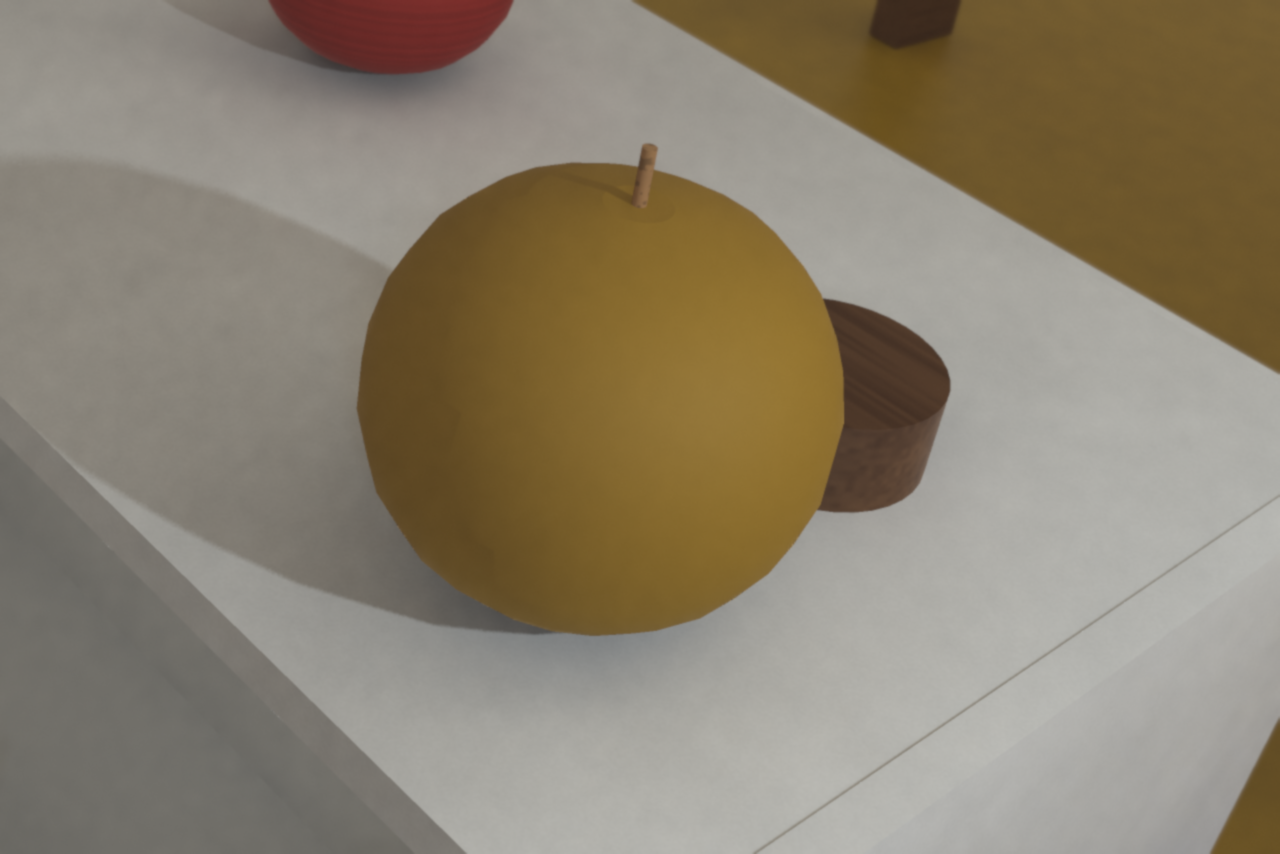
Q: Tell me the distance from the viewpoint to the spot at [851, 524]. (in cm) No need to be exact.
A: 37 centimeters
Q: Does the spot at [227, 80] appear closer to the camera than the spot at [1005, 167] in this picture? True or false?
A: true
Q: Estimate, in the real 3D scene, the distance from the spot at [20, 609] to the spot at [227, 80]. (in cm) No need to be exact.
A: 17 centimeters
